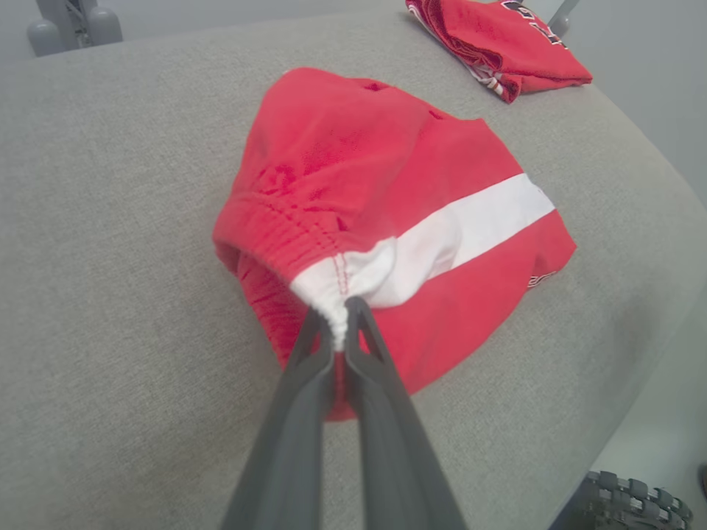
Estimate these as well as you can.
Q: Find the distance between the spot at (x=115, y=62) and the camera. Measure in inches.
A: 11.0 in
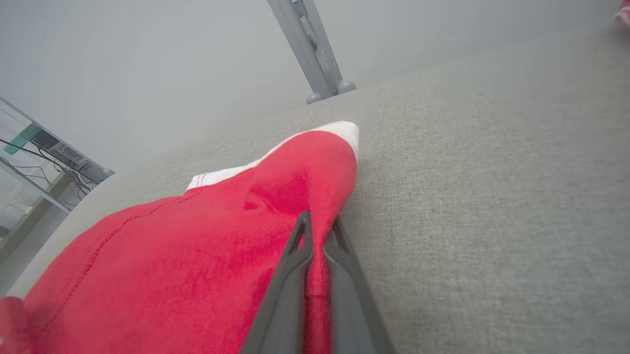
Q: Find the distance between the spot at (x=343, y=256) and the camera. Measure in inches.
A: 3.0 in
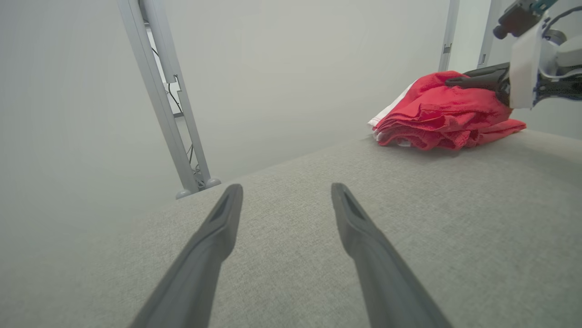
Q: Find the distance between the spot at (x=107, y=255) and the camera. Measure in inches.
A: 8.0 in
